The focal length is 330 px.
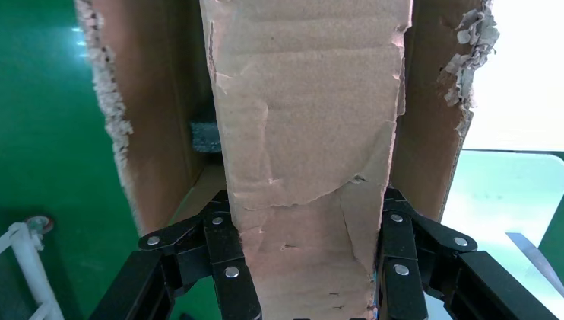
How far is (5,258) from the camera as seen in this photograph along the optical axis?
1108mm

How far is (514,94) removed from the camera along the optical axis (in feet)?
1.508

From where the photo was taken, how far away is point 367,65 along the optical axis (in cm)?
9.4

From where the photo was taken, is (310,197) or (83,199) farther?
(83,199)

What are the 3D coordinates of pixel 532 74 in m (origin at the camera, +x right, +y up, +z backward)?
(0.342, 0.117, -0.447)

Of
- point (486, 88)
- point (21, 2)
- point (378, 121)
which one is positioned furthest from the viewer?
point (21, 2)

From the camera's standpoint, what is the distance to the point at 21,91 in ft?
3.142

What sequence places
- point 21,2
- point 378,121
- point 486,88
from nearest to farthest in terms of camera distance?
point 378,121 < point 486,88 < point 21,2

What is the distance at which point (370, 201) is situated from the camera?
0.111m

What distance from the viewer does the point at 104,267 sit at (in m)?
1.285

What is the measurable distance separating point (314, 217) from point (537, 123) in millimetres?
516

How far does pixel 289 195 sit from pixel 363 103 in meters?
0.038

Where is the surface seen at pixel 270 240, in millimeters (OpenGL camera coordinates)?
(-4, -29, -119)

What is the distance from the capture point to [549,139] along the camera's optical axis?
484 millimetres

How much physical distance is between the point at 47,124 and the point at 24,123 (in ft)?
0.232

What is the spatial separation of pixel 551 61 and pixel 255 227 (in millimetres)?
515

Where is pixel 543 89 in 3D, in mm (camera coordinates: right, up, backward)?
(364, 98, -455)

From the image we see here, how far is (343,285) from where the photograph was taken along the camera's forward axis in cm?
12.6

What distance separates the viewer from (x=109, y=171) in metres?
1.073

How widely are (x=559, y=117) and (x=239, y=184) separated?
1.816 feet

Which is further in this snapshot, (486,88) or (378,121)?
(486,88)

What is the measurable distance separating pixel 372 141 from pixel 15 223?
1348mm

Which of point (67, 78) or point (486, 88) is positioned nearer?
point (486, 88)
